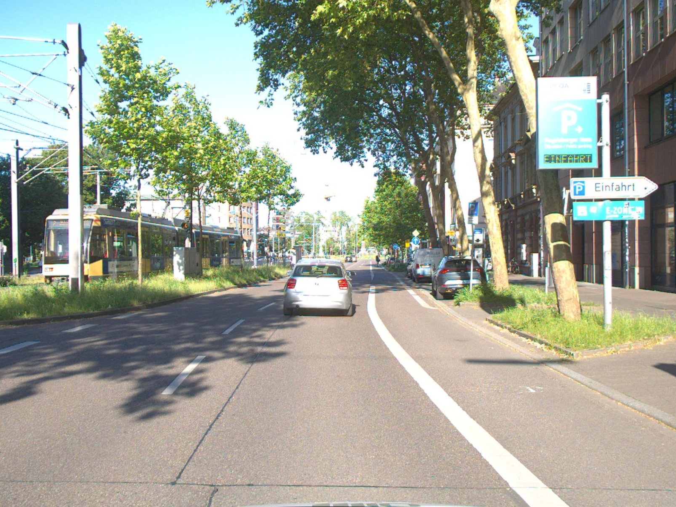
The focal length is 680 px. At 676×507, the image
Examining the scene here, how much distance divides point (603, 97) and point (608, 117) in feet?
3.29

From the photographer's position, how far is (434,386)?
816 cm

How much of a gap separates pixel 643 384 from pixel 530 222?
3997 cm

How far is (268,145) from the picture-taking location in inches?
1976

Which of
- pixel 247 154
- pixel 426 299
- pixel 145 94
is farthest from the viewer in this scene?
pixel 247 154

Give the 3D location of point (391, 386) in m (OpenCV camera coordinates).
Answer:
(0.63, 1.49, 8.04)

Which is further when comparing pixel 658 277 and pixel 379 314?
pixel 658 277

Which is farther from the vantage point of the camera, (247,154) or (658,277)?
(247,154)

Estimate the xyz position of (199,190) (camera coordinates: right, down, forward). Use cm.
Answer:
(-648, -279, 3177)

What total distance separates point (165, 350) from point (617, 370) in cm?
667

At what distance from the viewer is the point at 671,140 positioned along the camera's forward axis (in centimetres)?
2483

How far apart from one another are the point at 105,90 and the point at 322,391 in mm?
19591

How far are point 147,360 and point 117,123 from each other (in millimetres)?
13494

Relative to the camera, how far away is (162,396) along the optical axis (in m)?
7.21

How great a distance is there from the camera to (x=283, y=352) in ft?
35.1

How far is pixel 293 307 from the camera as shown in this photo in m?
16.5

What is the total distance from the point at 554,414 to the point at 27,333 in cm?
1026

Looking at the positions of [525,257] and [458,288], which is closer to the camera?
[458,288]

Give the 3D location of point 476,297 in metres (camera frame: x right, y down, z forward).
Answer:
(4.18, 1.26, 20.67)

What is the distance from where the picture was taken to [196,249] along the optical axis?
34343 mm

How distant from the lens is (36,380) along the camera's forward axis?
320 inches

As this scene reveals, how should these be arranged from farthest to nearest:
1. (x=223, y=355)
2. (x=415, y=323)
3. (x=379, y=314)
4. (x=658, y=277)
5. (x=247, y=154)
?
(x=247, y=154)
(x=658, y=277)
(x=379, y=314)
(x=415, y=323)
(x=223, y=355)

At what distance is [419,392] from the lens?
7.69 metres
